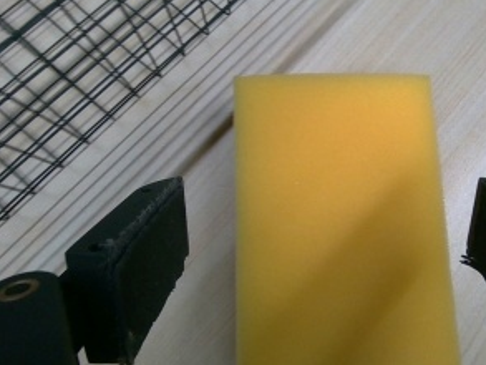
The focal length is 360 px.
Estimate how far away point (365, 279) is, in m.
0.115
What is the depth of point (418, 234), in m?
0.119
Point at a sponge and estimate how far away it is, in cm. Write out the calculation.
Location: (344, 304)
Edges: (237, 224), (443, 222)
Size in pixels = sqrt((443 - 237)^2 + (224 - 222)^2) = 206 px
Real size ≈ 6.8 cm
Distance from the camera = focal length * real size / size in pixels = 360 * 6.8 / 206 = 11.9 cm
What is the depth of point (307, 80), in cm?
12.6
